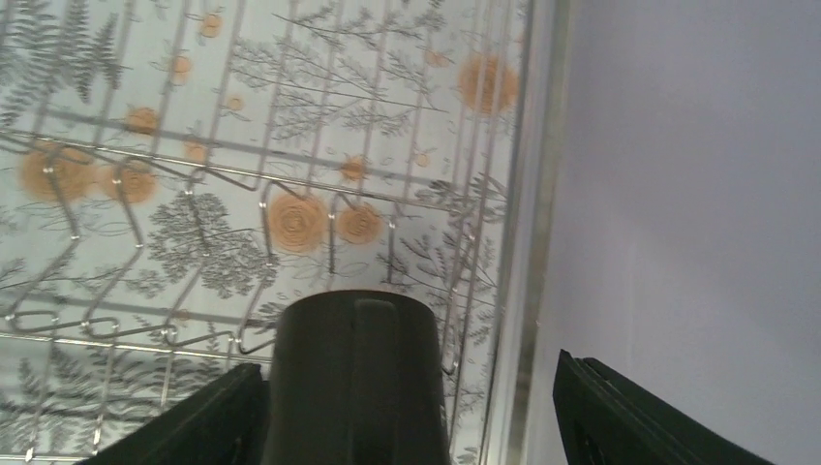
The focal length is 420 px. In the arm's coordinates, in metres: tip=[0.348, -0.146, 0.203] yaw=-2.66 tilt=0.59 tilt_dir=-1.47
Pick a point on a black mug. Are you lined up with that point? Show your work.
Black mug: at (357, 394)
Going straight down, the gripper lands at: (376, 336)
Offset right in the picture ≈ -0.009 m
Offset up in the picture ≈ -0.021 m
Picture right, in the arm's axes = (cos(yaw), sin(yaw)) = (cos(-2.66), sin(-2.66)) = (-0.886, -0.463)
Picture up, in the arm's axes = (-sin(yaw), cos(yaw)) = (0.463, -0.886)
Move = offset right × picture right + offset up × picture up = -0.009 × (-0.886, -0.463) + (-0.021) × (0.463, -0.886) = (-0.002, 0.023) m
New position = tip + move = (0.348, -0.146) + (-0.002, 0.023) = (0.346, -0.123) m
Distance to move = √((-0.002)² + 0.023²) = 0.023 m
Lined up (within 0.02 m)? 0.023 ≥ 0.02, so no
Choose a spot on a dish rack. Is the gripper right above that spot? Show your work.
Dish rack: at (258, 157)
Going straight down, the gripper lands at: (376, 336)
Offset right in the picture ≈ -0.066 m
Offset up in the picture ≈ 0.105 m
Picture right, in the arm's axes = (cos(yaw), sin(yaw)) = (cos(-2.66), sin(-2.66)) = (-0.886, -0.463)
Picture up, in the arm's axes = (-sin(yaw), cos(yaw)) = (0.463, -0.886)
Move = offset right × picture right + offset up × picture up = -0.066 × (-0.886, -0.463) + 0.105 × (0.463, -0.886) = (0.107, -0.062) m
New position = tip + move = (0.348, -0.146) + (0.107, -0.062) = (0.455, -0.208) m
Distance to move = √(0.107² + (-0.062)²) = 0.124 m
Lined up (within 0.02 m)? 0.124 ≥ 0.02, so no
